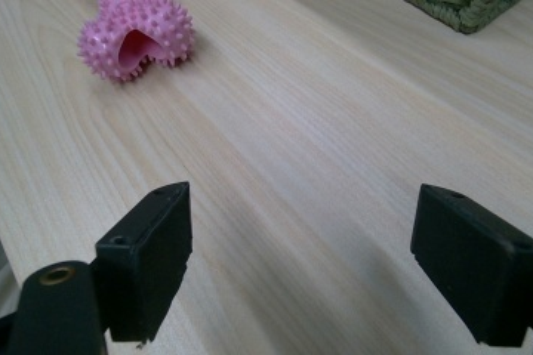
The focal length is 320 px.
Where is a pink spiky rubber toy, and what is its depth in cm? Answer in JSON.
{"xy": [141, 30], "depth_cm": 15.6}
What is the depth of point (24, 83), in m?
0.19
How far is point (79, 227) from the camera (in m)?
0.14
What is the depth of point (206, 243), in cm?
13.2
